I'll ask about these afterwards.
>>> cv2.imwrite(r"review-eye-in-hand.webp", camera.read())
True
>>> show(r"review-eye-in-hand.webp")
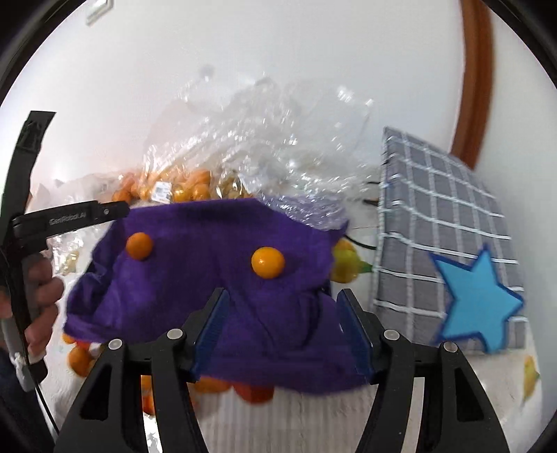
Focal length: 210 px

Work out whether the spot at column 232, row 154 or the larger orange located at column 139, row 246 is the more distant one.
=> The spot at column 232, row 154.
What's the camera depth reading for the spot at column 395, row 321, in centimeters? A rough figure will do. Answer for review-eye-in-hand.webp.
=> 17 centimeters.
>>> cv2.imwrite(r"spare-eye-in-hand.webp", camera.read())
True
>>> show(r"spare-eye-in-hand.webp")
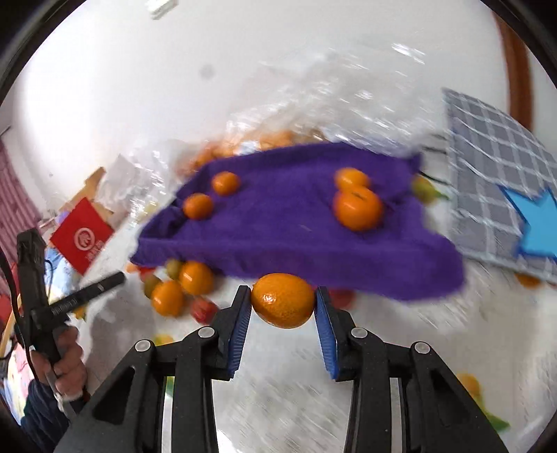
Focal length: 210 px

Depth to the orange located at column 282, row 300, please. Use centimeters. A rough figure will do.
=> 10 centimeters.
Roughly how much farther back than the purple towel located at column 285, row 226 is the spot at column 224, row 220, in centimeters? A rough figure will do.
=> 4 centimeters.
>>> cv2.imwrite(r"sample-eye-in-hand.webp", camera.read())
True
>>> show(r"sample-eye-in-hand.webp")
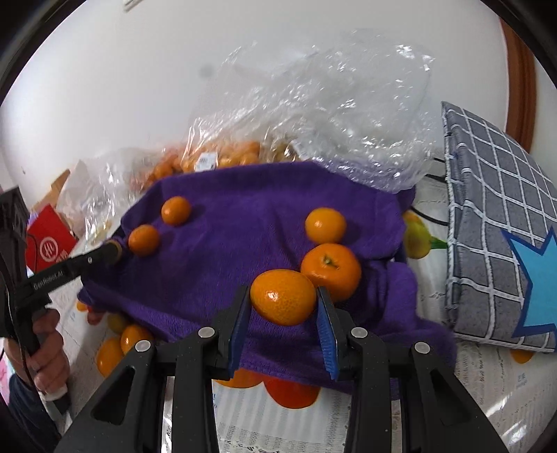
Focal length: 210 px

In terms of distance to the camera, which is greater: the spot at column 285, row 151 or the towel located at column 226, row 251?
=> The spot at column 285, row 151.
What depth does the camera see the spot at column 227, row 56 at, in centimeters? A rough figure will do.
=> 29 centimeters.
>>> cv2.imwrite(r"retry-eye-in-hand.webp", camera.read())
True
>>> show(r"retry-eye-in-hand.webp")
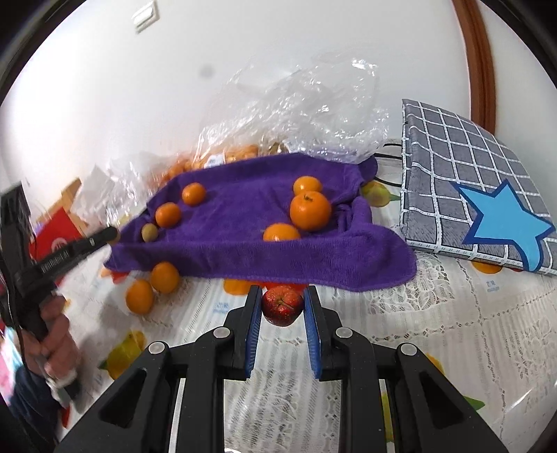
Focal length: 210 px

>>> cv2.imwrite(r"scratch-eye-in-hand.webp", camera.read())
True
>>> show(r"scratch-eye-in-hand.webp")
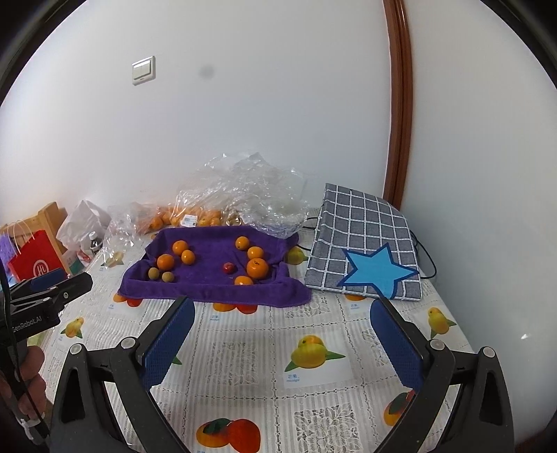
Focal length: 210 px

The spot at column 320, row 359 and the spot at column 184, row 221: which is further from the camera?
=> The spot at column 184, row 221.
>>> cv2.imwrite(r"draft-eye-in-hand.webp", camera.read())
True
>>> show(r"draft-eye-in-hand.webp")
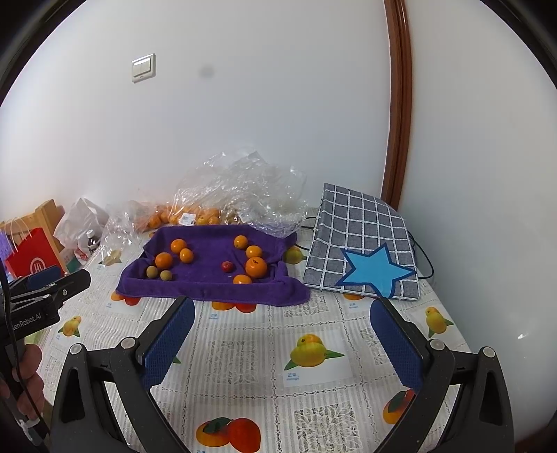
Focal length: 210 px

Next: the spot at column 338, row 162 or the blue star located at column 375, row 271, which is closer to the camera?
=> The blue star located at column 375, row 271.
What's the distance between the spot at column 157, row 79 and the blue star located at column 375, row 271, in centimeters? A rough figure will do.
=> 80 centimeters.
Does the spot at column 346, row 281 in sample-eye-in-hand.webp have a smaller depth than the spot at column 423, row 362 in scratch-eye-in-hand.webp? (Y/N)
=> N.
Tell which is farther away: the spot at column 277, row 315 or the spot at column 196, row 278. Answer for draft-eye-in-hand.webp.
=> The spot at column 196, row 278.
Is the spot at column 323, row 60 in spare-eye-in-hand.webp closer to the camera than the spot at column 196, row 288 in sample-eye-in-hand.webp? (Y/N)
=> N.
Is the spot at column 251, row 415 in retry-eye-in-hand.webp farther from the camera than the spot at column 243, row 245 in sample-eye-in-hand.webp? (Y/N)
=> N.
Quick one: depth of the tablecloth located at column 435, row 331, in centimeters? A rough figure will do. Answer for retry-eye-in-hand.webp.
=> 11 centimeters.
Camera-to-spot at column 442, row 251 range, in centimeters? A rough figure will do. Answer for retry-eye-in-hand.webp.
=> 15 centimeters.
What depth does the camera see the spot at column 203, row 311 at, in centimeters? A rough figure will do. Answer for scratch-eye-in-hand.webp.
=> 35 centimeters.
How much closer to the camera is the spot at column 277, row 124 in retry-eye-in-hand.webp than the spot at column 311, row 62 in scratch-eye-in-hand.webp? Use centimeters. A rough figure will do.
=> 9 centimeters.
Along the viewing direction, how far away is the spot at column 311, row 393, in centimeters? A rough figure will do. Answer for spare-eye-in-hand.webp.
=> 11 centimeters.
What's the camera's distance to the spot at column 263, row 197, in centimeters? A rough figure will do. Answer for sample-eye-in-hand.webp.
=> 26 centimeters.
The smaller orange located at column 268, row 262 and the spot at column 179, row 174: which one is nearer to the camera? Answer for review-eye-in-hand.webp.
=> The smaller orange located at column 268, row 262.
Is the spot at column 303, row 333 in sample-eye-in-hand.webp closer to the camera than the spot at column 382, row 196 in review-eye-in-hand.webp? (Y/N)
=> Y.
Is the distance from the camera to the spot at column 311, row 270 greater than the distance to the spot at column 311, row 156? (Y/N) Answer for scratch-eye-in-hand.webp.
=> N.
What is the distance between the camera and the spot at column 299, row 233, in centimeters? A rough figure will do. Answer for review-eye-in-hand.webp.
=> 25 centimeters.
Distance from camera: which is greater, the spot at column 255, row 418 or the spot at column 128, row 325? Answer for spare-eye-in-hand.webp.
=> The spot at column 128, row 325.
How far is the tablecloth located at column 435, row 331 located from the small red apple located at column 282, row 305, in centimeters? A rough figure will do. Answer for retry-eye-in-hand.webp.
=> 12 centimeters.
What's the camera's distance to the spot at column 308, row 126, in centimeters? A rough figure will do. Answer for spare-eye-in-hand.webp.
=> 34 centimeters.
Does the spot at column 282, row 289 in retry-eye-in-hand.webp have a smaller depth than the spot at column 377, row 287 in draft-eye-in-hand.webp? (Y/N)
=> Y.
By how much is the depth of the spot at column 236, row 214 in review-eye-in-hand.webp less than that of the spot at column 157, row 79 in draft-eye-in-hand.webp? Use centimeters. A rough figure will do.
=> 16 centimeters.
